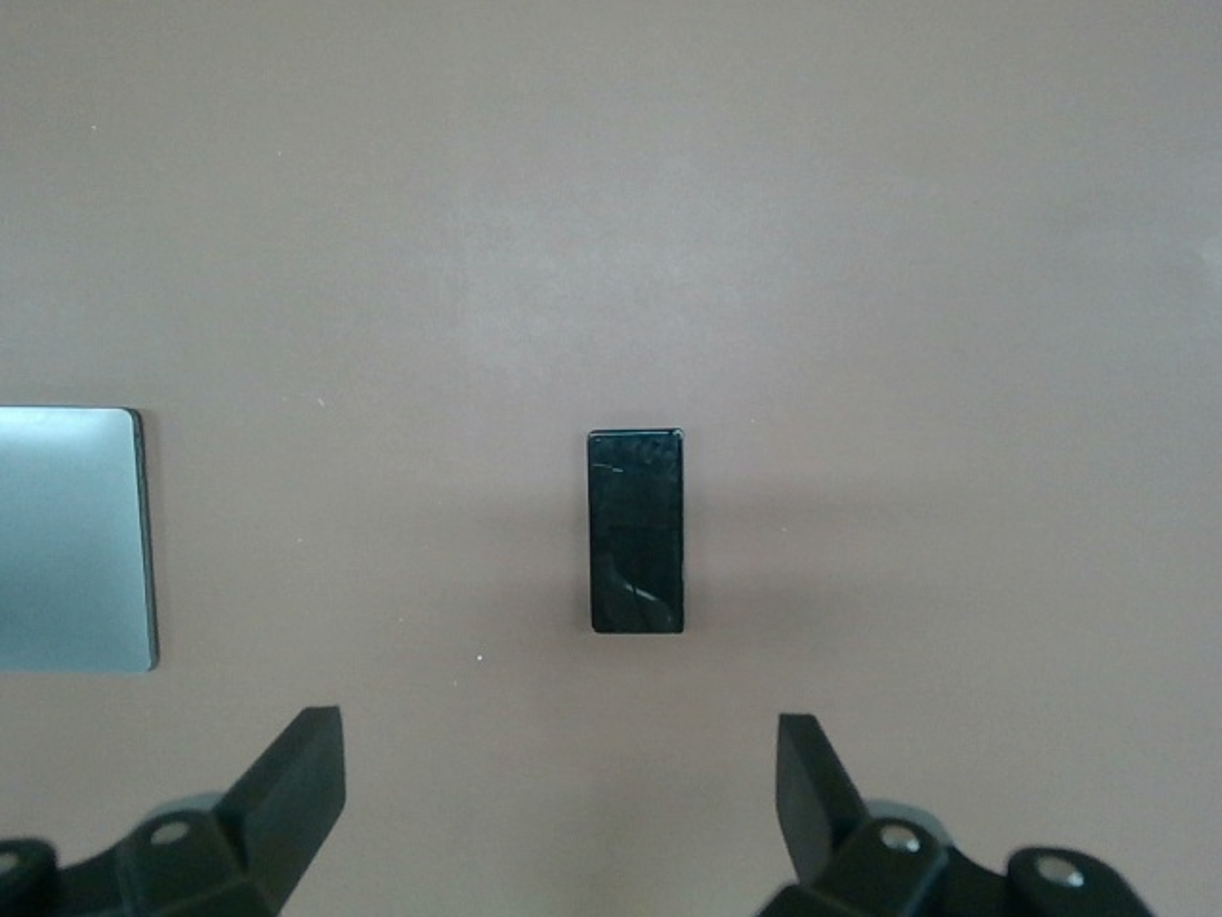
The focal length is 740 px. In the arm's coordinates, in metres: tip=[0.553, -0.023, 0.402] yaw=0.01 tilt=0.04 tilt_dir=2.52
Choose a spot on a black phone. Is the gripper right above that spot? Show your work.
Black phone: at (634, 467)
Going straight down, the gripper lands at: (615, 493)
Error right in the picture ~ 0.015 m
Error up in the picture ~ 0.020 m
Picture right, in the arm's axes = (cos(yaw), sin(yaw)) = (cos(0.01), sin(0.01)) = (1.000, 0.010)
Picture up, in the arm's axes = (-sin(yaw), cos(yaw)) = (-0.010, 1.000)
Move = error right * picture right + error up * picture up = 0.015 * (1.000, 0.010) + 0.020 * (-0.010, 1.000) = (0.015, 0.020) m
Goal = tip + move = (0.553, -0.023) + (0.015, 0.020) = (0.568, -0.003) m
Distance to move = sqrt(0.015**2 + 0.020**2) = 0.025 m
Lined up (within 0.02 m)? 0.025 >= 0.02, so no
